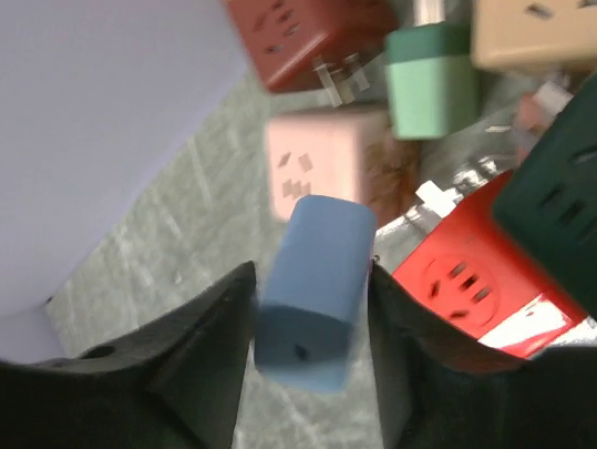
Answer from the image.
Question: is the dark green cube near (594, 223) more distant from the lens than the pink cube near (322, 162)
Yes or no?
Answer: no

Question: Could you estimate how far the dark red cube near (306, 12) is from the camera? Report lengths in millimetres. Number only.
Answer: 183

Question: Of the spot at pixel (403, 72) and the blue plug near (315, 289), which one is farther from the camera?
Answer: spot at pixel (403, 72)

